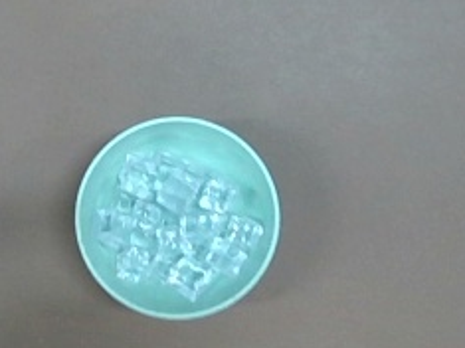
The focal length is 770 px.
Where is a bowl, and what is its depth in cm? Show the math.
Location: (208, 145)
Edges: (76, 218), (279, 218)
Apparent size = 279 − 76 = 203 px
Real size ≈ 13.5 cm
Distance from the camera = focal length × real size / apparent size = 770 × 13.5 / 203 = 51.2 cm
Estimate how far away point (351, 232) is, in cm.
55.1
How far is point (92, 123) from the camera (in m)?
0.541
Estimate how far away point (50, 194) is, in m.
0.547
